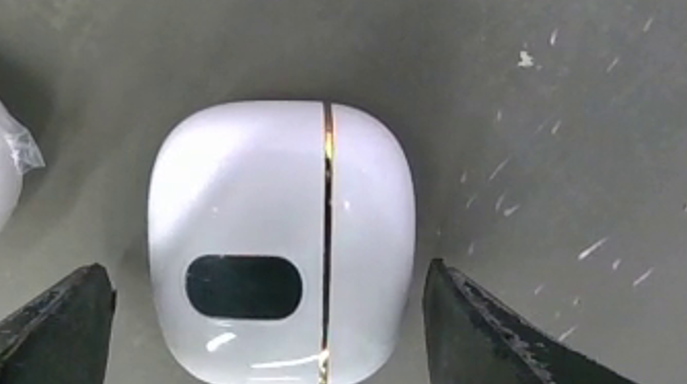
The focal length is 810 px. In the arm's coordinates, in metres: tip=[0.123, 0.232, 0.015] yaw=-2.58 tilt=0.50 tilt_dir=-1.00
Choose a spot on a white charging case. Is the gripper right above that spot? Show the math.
White charging case: pixel (280, 226)
Where the gripper would land: (267, 282)
Error right in the picture: about 0.002 m
Error up in the picture: about 0.018 m
Picture right, in the arm's axes = (cos(yaw), sin(yaw)) = (cos(-2.58), sin(-2.58)) = (-0.846, -0.533)
Picture up, in the arm's axes = (-sin(yaw), cos(yaw)) = (0.533, -0.846)
Move = error right * picture right + error up * picture up = 0.002 * (-0.846, -0.533) + 0.018 * (0.533, -0.846) = (0.008, -0.016) m
Target = tip + move = (0.123, 0.232) + (0.008, -0.016) = (0.131, 0.216) m
Length of the move = sqrt(0.008^2 + (-0.016)^2) = 0.018 m
Lined up (within 0.02 m)? 0.018 < 0.02, so yes
